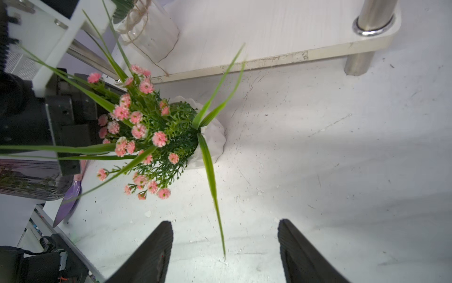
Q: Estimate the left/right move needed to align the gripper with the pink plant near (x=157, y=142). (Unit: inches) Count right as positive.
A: -2.0
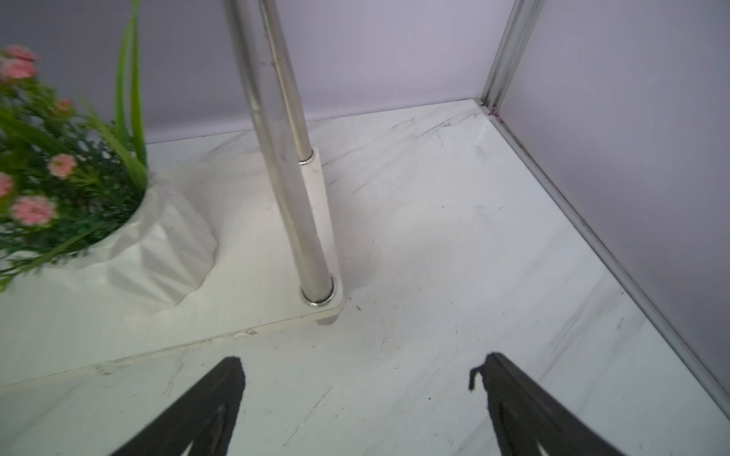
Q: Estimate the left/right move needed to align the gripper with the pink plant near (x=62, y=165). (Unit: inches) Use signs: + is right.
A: -5.5
